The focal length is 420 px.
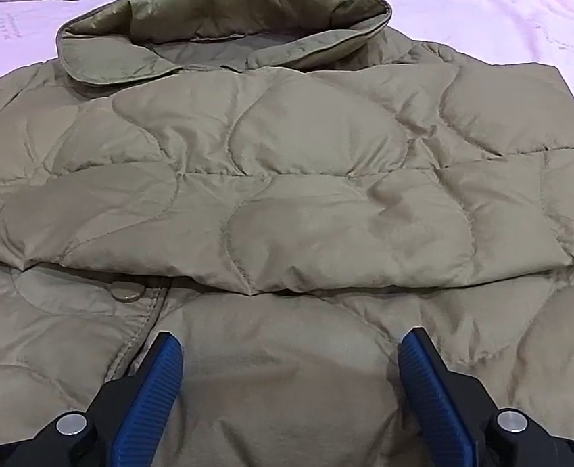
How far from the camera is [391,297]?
13.0 cm

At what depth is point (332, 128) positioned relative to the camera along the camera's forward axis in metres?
0.195

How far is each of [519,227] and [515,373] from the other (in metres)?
0.064

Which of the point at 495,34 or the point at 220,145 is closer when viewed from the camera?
the point at 220,145

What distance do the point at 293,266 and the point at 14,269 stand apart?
0.109 metres

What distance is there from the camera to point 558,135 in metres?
0.175

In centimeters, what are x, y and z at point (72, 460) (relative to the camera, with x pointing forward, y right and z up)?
(6.3, -4.0, -4.2)

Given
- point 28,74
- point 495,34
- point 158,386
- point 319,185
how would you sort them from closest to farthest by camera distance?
point 158,386 → point 319,185 → point 28,74 → point 495,34

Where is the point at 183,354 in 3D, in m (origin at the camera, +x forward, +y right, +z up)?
(0.111, -0.029, -0.034)

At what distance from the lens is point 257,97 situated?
0.215 metres

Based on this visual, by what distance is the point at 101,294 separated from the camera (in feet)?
0.426

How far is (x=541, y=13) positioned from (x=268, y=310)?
521 mm

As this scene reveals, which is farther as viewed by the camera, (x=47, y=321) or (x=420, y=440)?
(x=47, y=321)

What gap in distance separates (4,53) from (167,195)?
0.431m

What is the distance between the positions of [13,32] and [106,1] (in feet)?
0.455

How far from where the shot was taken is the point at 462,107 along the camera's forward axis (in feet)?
0.663

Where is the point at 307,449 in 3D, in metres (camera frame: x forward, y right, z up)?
(0.093, 0.005, -0.053)

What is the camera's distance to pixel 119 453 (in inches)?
2.67

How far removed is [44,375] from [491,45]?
419 mm

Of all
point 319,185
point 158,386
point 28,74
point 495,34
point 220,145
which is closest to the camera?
point 158,386

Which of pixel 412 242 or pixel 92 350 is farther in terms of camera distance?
pixel 412 242

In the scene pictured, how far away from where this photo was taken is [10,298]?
129 millimetres

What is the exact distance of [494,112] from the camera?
194 mm
